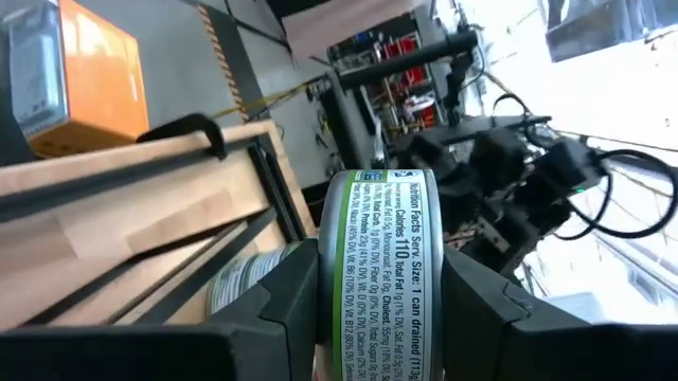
From where this photo was taken, how far away is pixel (113, 29)? Use a full sentence.
Judging by eye, pixel (113, 29) is 122.5 centimetres from the camera.
Which is further off, the label wall @ (366, 318) or pixel (241, 315)? Use a full sentence.
In this photo, of the label wall @ (366, 318) and pixel (241, 315), the more distant one is the label wall @ (366, 318).
Which of these is closer to the viewer: the green-labelled tin @ (384, 270) or pixel (181, 150)? Use a full sentence.
Of the green-labelled tin @ (384, 270) and pixel (181, 150), the one in front from the camera's view is the green-labelled tin @ (384, 270).
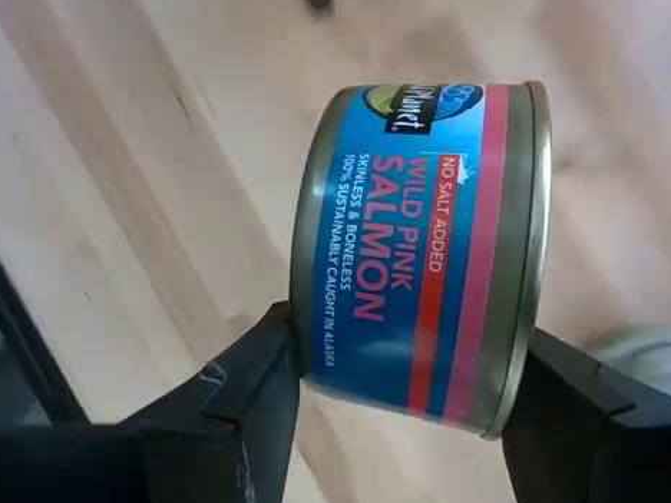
From where this photo was taken, how far away is the salmon tin @ (422, 245)? Use a full sentence.
Judging by eye, the salmon tin @ (422, 245) is 8.1 centimetres from the camera.
Which of these is closer to the viewer: pixel (416, 136) or pixel (571, 313)? Use a full sentence.
Of pixel (416, 136) and pixel (571, 313), the one in front from the camera's view is pixel (416, 136).
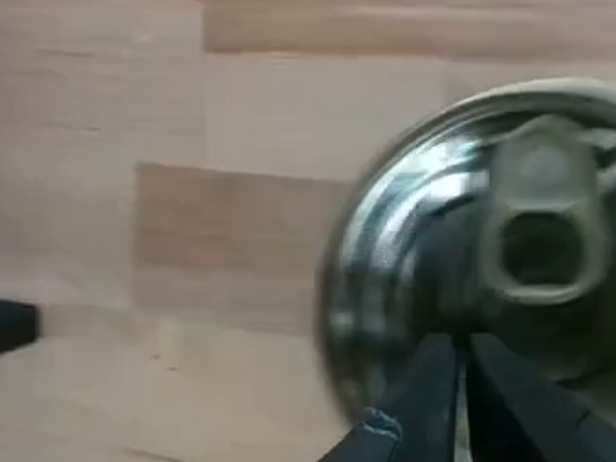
From where this photo was taken, how far away is pixel (488, 426)? Use a full sentence.
Judging by eye, pixel (488, 426) is 8.1 centimetres from the camera.
Which of these is closer to the viewer: pixel (440, 400) or pixel (483, 54)? Use a full sentence.
Of pixel (440, 400) and pixel (483, 54), the one in front from the camera's view is pixel (440, 400).
